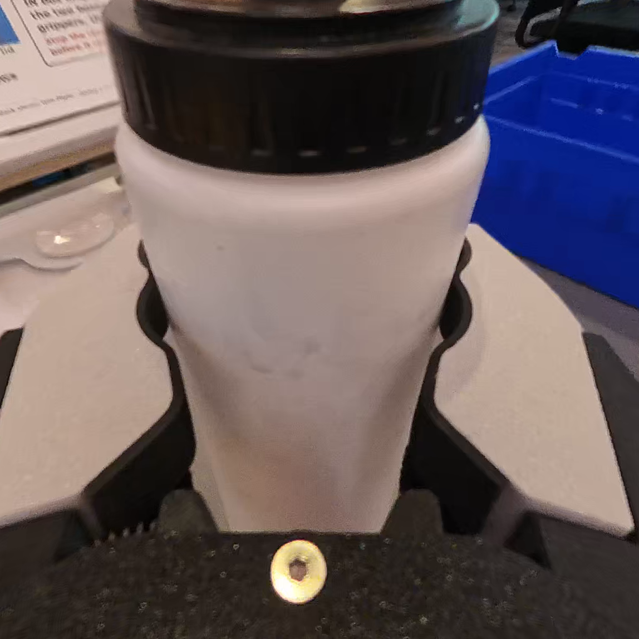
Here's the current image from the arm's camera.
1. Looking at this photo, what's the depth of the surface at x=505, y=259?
107 mm
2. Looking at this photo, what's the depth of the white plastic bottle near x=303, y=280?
71 mm
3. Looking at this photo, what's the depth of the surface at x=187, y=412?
78 mm
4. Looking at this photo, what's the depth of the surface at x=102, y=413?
72 mm
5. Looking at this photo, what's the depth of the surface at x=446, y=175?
67 mm
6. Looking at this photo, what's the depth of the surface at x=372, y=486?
130 mm
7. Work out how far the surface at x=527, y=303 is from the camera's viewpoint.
95 mm
